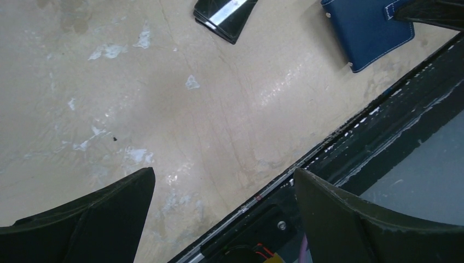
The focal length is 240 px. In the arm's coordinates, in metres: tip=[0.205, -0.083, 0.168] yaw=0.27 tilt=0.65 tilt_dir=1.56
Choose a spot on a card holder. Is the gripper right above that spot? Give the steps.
Card holder: pixel (371, 34)
Where the gripper would land: (202, 126)
Error right in the picture: about 0.204 m
Error up in the picture: about 0.114 m
Picture right, in the arm's axes = (cos(yaw), sin(yaw)) = (cos(0.27), sin(0.27)) = (0.964, 0.267)
Picture up, in the arm's axes = (-sin(yaw), cos(yaw)) = (-0.267, 0.964)
Move = error right * picture right + error up * picture up = 0.204 * (0.964, 0.267) + 0.114 * (-0.267, 0.964) = (0.166, 0.164) m
Target = tip + move = (0.205, -0.083) + (0.166, 0.164) = (0.371, 0.081) m
Distance to move = sqrt(0.166^2 + 0.164^2) = 0.233 m
Lined up (within 0.02 m)? 0.233 >= 0.02, so no
